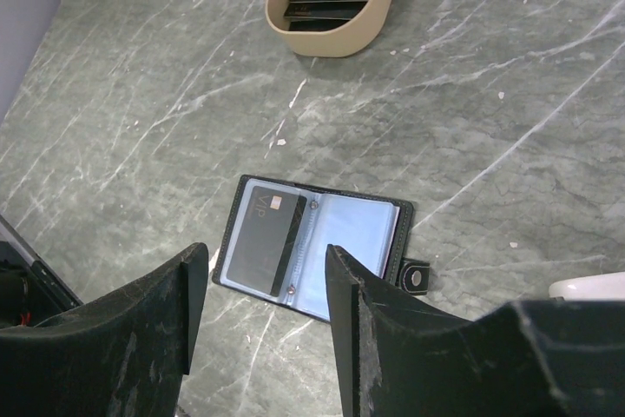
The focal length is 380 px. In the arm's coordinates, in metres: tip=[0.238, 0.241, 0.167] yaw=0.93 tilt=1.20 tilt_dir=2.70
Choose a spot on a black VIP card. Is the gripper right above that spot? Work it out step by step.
Black VIP card: at (274, 210)
Spot straight below the gripper: (368, 283)
Gap right in the image ≈ -0.074 m
Gap up in the image ≈ 0.063 m
Image right, in the arm's axes = (cos(yaw), sin(yaw)) = (cos(0.93), sin(0.93)) = (0.598, 0.802)
Image up, in the arm's axes = (-sin(yaw), cos(yaw)) = (-0.802, 0.598)
Move = gap right * image right + gap up * image up = -0.074 * (0.598, 0.802) + 0.063 * (-0.802, 0.598) = (-0.095, -0.022) m
Target = tip + move = (0.238, 0.241) + (-0.095, -0.022) = (0.143, 0.219) m
Length of the move = sqrt((-0.095)^2 + (-0.022)^2) = 0.098 m
Lined up (within 0.02 m)? 0.098 >= 0.02, so no
